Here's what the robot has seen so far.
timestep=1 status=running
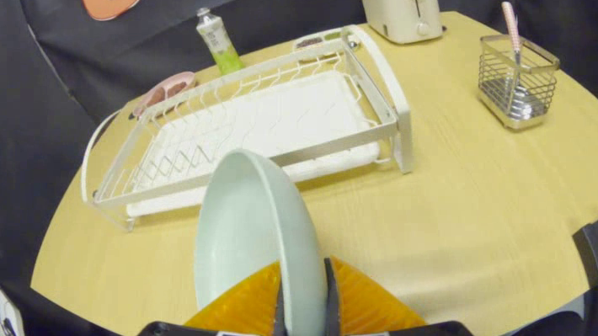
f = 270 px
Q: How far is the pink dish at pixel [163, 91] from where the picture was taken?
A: ~69 centimeters
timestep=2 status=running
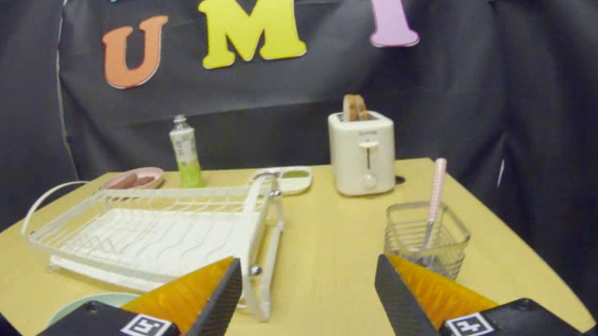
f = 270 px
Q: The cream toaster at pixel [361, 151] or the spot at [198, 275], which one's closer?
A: the spot at [198, 275]
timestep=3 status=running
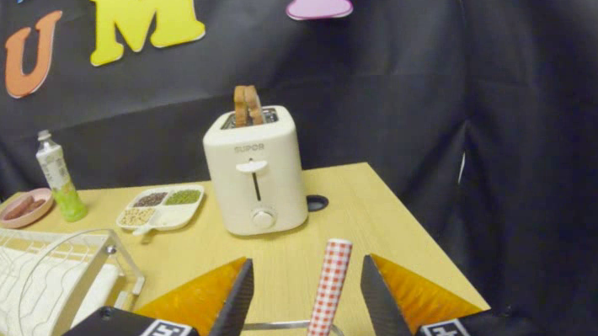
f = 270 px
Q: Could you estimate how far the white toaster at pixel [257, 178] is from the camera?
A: ~35 centimeters
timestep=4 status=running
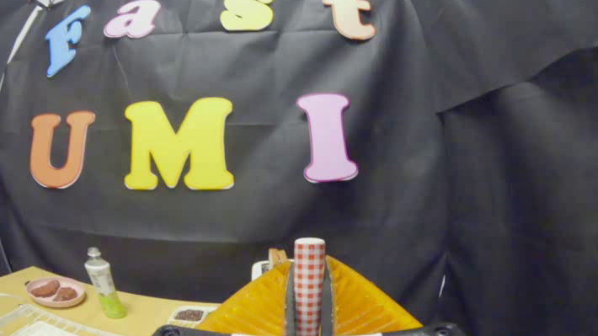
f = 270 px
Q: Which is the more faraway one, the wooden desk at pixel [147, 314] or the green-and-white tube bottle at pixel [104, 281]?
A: the wooden desk
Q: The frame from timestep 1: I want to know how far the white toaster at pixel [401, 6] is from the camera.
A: ~42 centimeters
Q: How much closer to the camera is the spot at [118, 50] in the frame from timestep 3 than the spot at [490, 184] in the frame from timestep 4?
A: 10 centimeters
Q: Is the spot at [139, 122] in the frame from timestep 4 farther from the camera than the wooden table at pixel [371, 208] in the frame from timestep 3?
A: yep
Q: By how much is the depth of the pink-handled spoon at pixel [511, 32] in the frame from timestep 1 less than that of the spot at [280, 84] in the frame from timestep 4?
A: 61 centimeters
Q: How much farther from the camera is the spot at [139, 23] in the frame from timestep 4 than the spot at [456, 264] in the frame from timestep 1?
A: 56 centimeters
